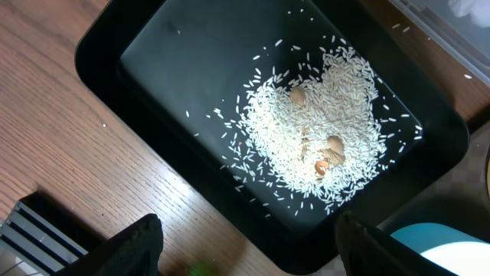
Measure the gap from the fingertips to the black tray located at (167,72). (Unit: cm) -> Around 17.8 cm to the black tray located at (167,72).
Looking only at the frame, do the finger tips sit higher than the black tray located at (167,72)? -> No.
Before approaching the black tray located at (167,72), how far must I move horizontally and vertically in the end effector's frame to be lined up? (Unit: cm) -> The sideways and vertical offset from the gripper's axis to the black tray located at (167,72) is 7.3 cm to the left and 2.6 cm up.
